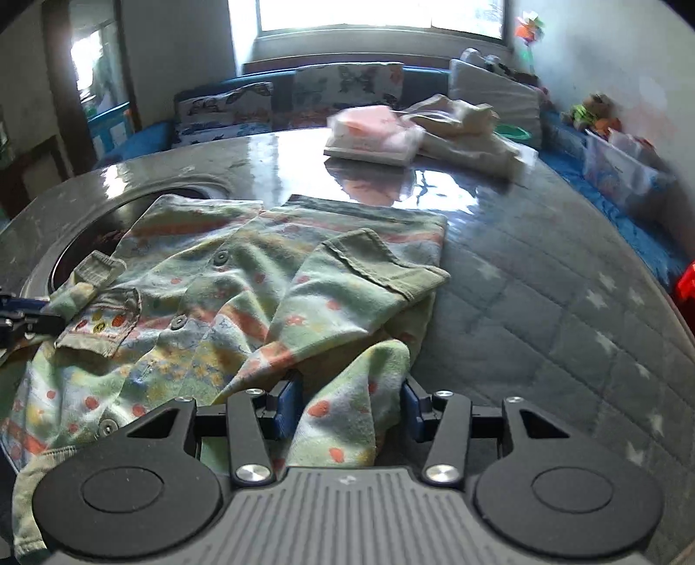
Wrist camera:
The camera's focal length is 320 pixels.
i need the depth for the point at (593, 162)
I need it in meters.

1.090 meters

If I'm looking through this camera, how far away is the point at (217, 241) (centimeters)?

25.7 centimeters

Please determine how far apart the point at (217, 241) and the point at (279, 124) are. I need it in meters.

1.738 meters

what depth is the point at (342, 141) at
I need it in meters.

0.408 meters

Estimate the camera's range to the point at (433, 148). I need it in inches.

16.4 inches

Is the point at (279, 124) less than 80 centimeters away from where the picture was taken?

no

